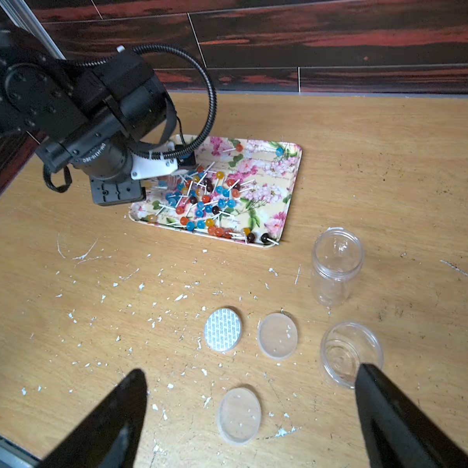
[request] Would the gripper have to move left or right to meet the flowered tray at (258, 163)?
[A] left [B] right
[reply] B
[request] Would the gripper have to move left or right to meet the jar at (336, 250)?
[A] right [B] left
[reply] A
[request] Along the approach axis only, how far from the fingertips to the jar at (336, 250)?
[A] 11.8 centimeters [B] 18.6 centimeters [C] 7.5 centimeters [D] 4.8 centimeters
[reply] B
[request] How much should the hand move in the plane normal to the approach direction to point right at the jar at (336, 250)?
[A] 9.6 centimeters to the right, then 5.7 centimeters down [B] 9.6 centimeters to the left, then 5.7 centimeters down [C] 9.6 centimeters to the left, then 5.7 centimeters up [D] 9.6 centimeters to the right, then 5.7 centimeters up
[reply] A
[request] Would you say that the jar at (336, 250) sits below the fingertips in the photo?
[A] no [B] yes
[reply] A
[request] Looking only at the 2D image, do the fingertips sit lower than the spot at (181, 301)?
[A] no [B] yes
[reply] B
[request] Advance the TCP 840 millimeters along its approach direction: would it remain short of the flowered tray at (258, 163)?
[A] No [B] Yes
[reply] A
